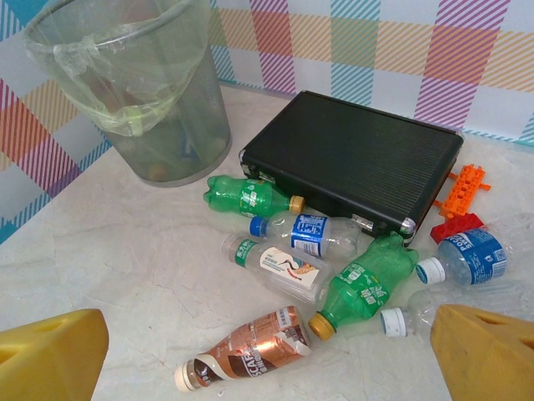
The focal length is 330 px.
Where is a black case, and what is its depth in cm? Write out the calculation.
Position in the image: (359, 159)
Opposite edges: (273, 119), (437, 194)
Apparent span = sqrt((437 - 273)**2 + (194 - 119)**2) = 180 px
True span ~ 29.5 cm
Depth = focal length * true span / apparent span = 330 * 29.5 / 180 = 54.1 cm
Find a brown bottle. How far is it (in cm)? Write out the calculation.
Position in the image: (250, 347)
Opposite edges: (176, 382), (303, 328)
Apparent span = sqrt((303 - 176)**2 + (382 - 328)**2) = 138 px
True span ~ 16.4 cm
Depth = focal length * true span / apparent span = 330 * 16.4 / 138 = 39.2 cm
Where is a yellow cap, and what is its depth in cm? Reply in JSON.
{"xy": [322, 326], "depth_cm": 37.7}
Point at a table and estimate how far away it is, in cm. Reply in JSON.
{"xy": [124, 251], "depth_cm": 54.8}
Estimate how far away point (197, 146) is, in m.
0.567
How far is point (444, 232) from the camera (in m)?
0.448
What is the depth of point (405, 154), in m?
0.487
